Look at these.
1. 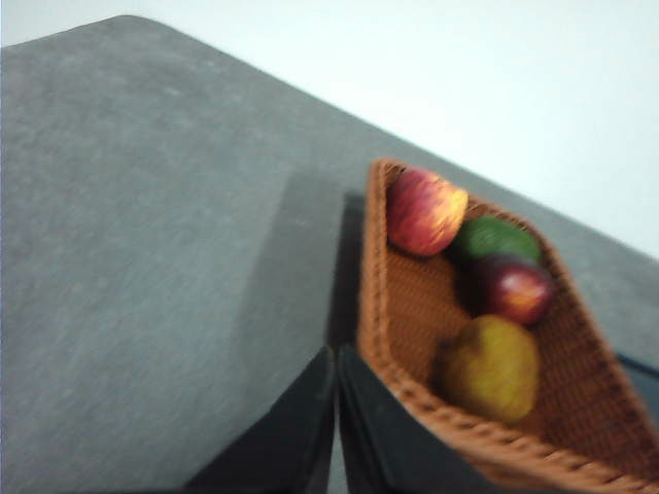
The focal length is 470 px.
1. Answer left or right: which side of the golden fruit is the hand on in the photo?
Left
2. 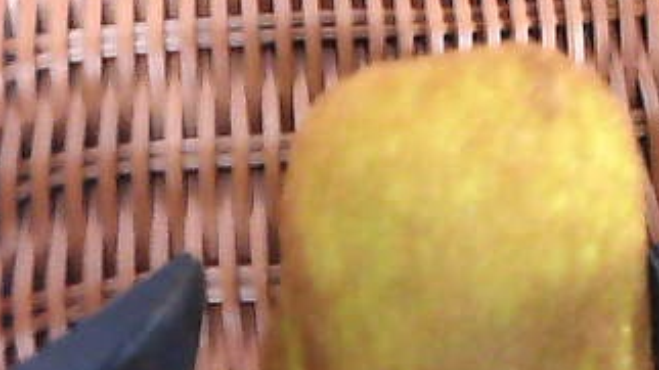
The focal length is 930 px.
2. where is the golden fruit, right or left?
Right
